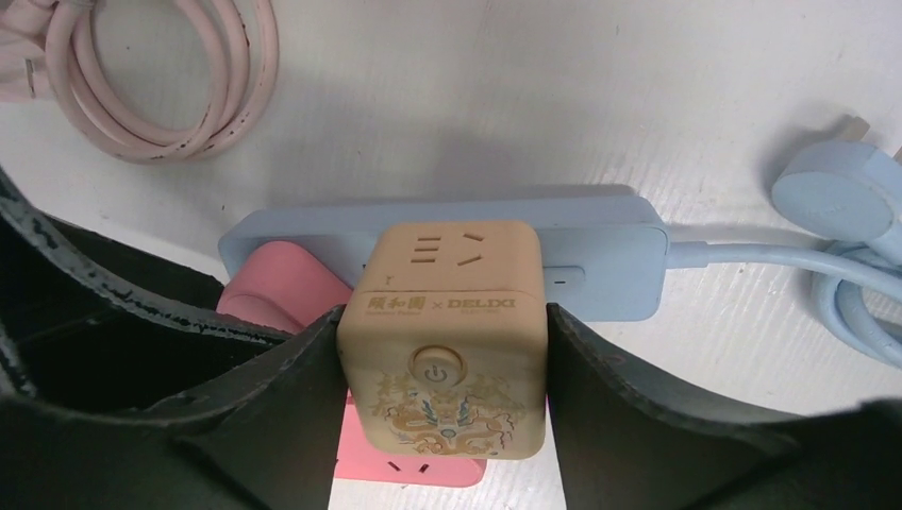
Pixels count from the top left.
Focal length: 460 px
* **lateral gap to the tan cube plug at (x=441, y=351) (centimeters; positive means left):** 0.1
* **the tan cube plug at (x=441, y=351) range from camera (centimeters):** 11.3
